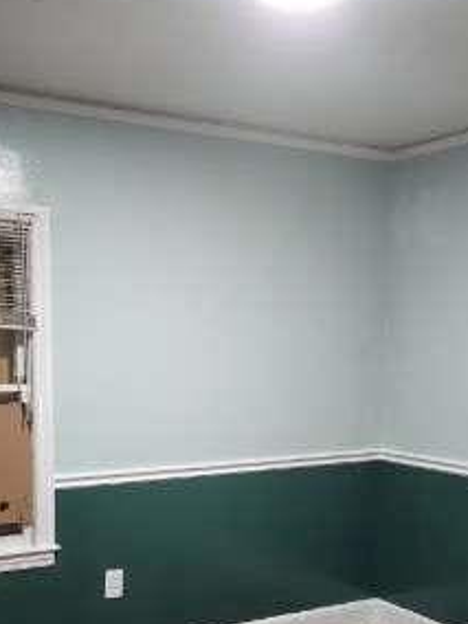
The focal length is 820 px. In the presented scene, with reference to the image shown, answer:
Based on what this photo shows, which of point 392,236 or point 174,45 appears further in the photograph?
point 392,236

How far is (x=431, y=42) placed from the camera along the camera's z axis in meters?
2.60

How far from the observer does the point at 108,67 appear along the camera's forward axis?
2870 mm

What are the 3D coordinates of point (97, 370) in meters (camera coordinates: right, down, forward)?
(-0.54, 0.24, 3.31)

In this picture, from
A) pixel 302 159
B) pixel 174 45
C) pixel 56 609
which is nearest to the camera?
pixel 174 45

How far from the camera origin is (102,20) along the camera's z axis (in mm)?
2468

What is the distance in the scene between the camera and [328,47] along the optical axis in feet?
8.65

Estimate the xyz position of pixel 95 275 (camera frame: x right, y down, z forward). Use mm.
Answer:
(-543, -133, 3311)

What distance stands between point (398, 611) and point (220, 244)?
1942 millimetres

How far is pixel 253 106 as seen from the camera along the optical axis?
10.9ft

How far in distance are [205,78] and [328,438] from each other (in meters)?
1.76

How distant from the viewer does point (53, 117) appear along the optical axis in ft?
10.7

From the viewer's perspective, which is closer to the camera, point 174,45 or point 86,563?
point 174,45

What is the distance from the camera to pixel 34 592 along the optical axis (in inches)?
123

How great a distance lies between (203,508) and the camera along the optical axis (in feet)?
11.6

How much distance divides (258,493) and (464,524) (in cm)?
93

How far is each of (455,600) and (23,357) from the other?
216 cm

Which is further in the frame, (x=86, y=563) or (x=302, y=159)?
(x=302, y=159)

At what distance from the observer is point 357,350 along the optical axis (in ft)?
13.1

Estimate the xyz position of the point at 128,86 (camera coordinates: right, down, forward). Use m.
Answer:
(-0.37, -0.78, 3.08)

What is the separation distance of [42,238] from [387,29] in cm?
144

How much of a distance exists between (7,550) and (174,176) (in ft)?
5.38

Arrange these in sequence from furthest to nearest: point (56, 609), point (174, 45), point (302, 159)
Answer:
point (302, 159)
point (56, 609)
point (174, 45)
